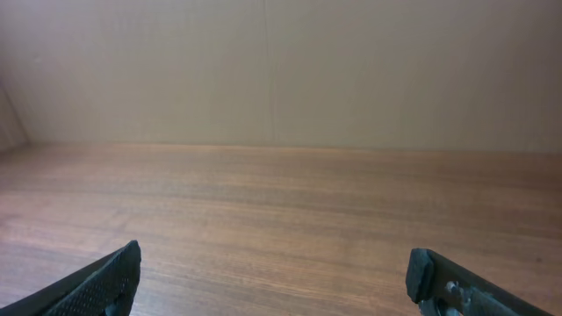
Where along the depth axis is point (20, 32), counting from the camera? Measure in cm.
71.9 centimetres.

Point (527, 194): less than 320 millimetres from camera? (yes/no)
no

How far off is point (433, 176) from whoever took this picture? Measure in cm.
I'd estimate 48.5 centimetres.

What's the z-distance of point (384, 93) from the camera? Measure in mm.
557 millimetres.

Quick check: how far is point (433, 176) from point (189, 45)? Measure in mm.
approx 554 millimetres

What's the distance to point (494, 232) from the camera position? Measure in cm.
35.5 centimetres.

